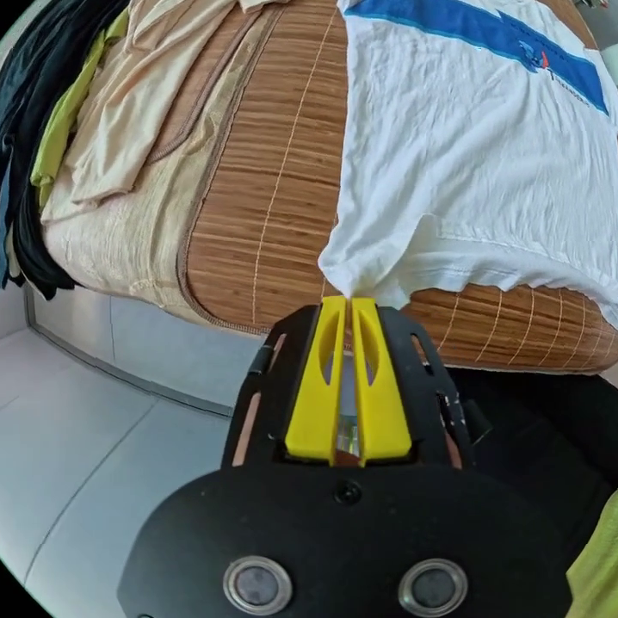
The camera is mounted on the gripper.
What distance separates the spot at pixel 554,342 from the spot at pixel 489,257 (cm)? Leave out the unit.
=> 20.1
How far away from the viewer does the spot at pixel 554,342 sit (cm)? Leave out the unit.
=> 22.4
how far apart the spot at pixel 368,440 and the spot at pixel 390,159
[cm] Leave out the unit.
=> 26.8
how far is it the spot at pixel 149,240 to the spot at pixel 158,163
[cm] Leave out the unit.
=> 9.9
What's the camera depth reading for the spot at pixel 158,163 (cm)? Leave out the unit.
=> 24.1
